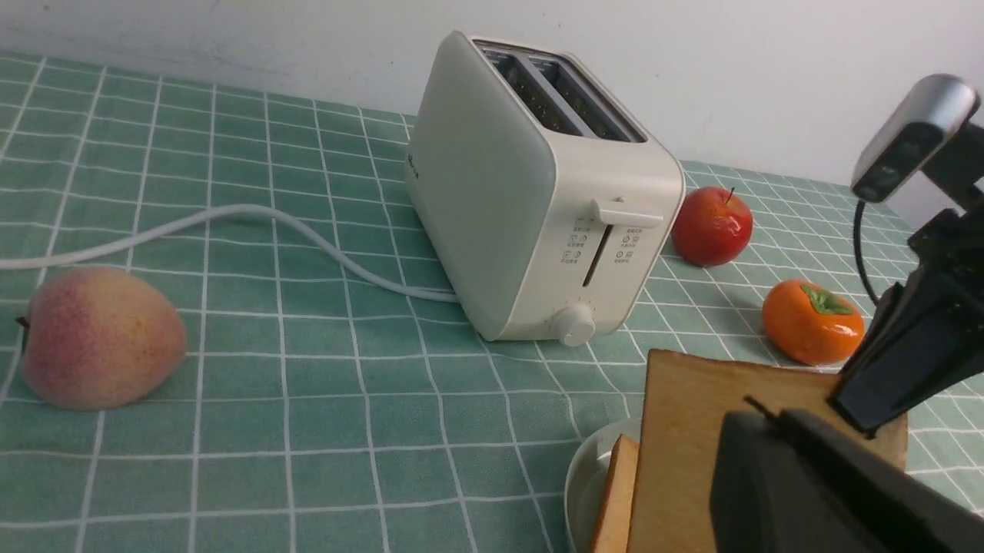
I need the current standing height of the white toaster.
0.17 m
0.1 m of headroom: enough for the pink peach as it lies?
Yes
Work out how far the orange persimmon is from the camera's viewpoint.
0.61 m
